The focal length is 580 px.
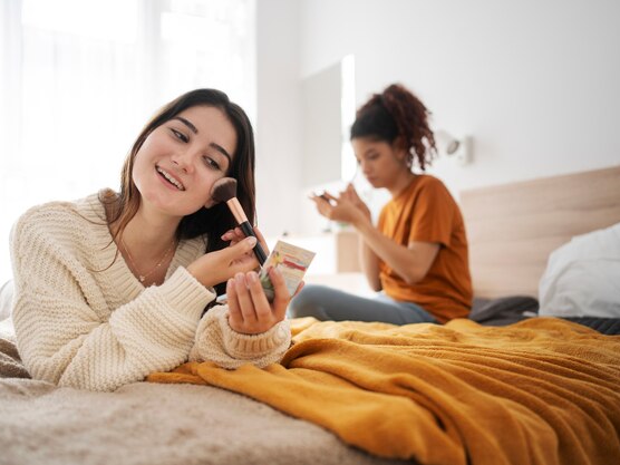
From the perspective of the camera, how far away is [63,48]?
306cm

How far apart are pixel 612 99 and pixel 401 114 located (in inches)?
27.1

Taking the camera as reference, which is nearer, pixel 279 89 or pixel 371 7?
pixel 371 7

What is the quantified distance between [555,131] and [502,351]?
4.72 feet

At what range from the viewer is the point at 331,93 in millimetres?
3523

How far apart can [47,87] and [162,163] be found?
2368mm

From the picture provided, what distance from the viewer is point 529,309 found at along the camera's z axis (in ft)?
6.11

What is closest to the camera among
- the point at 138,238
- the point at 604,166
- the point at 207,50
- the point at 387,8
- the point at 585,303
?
the point at 138,238

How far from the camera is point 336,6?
11.4 feet

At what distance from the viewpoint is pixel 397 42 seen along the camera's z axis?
2915 millimetres

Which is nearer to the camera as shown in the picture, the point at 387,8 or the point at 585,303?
the point at 585,303

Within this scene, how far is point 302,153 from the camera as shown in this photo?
12.5 feet

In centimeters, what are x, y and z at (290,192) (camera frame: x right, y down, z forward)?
(-13, -26, 376)

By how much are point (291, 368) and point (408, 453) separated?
336 millimetres

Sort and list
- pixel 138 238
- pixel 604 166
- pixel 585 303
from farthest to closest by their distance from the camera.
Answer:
pixel 604 166 → pixel 585 303 → pixel 138 238

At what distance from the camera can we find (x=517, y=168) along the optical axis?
2.22 m

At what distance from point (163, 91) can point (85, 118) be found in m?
0.49

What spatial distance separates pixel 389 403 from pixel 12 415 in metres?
0.38

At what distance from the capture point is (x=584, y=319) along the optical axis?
1440 millimetres

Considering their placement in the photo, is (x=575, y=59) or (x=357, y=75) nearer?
(x=575, y=59)

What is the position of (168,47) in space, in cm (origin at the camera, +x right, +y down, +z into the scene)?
(-83, -109, 343)

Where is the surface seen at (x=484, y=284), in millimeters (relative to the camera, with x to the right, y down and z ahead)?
(681, 204, 2260)

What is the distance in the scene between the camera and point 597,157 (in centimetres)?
193
